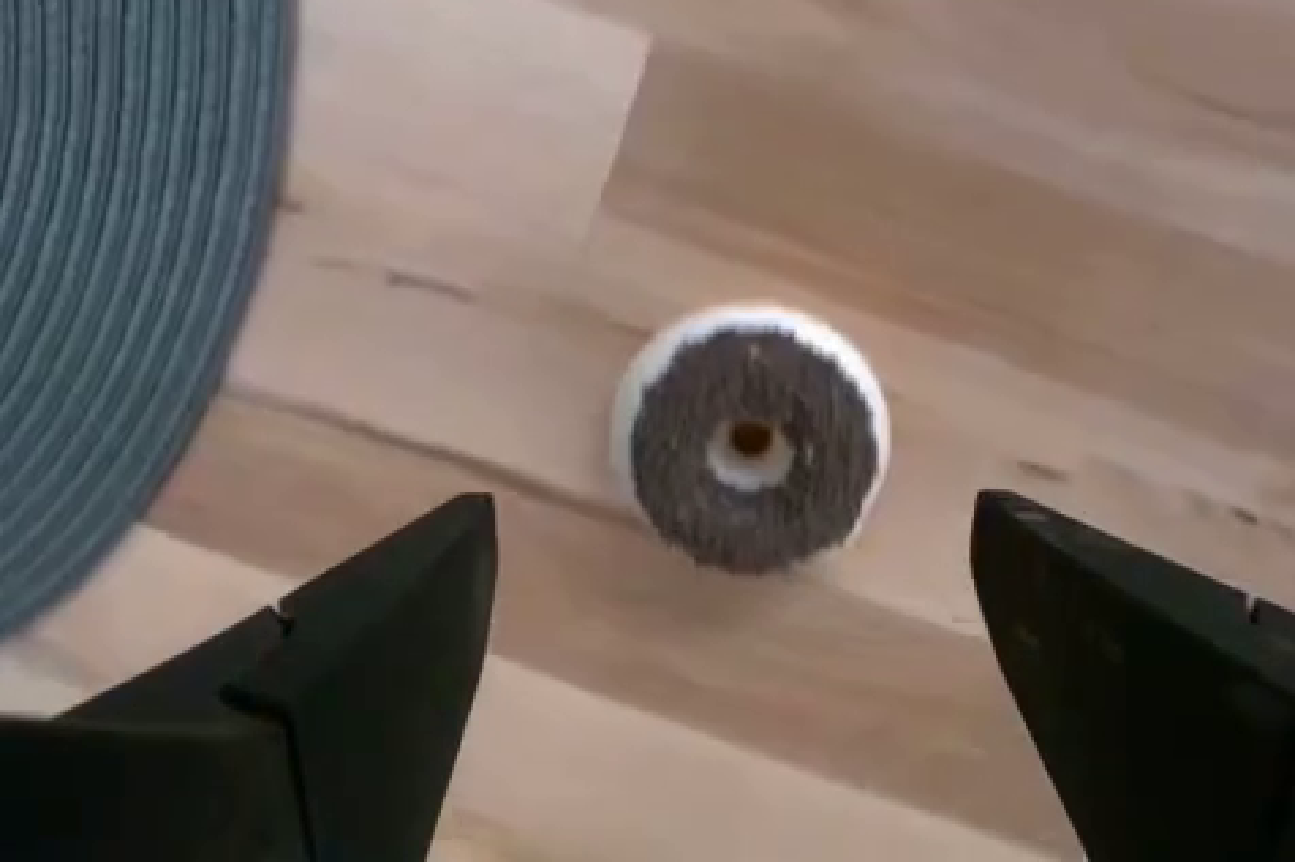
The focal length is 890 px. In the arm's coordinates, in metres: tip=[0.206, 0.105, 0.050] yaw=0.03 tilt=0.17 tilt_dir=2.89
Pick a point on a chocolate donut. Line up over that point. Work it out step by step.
Chocolate donut: pixel (749, 436)
Where the gripper would land: (770, 397)
Offset right in the picture ~ -0.003 m
Offset up in the picture ~ -0.008 m
Picture right, in the arm's axes = (cos(yaw), sin(yaw)) = (cos(0.03), sin(0.03)) = (1.000, 0.030)
Picture up, in the arm's axes = (-sin(yaw), cos(yaw)) = (-0.030, 1.000)
Move = offset right * picture right + offset up * picture up = -0.003 * (1.000, 0.030) + (-0.008) * (-0.030, 1.000) = (-0.003, -0.008) m
New position = tip + move = (0.206, 0.105) + (-0.003, -0.008) = (0.203, 0.097) m
Distance to move = sqrt((-0.003)**2 + (-0.008)**2) = 0.009 m
Lined up already (within 0.02 m)? 0.009 < 0.02, so yes
